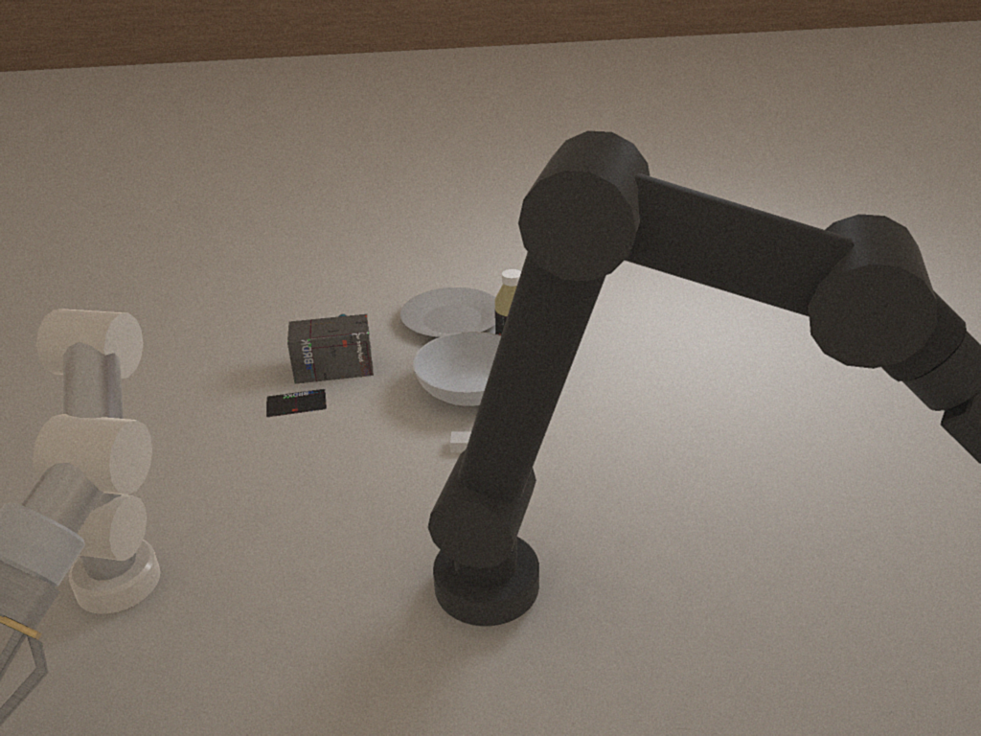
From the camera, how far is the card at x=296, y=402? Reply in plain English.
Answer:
Approximately 1.23 m.
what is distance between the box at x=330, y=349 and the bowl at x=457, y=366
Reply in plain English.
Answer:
My estimate is 0.19 m.
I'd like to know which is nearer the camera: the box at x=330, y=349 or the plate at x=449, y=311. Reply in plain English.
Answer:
That's the box.
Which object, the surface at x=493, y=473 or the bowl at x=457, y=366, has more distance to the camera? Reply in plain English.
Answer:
The bowl at x=457, y=366 is more distant.
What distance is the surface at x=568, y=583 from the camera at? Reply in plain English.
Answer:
It's 0.93 m away.
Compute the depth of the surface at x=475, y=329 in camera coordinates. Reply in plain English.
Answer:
The surface at x=475, y=329 sits about 1.38 m away.
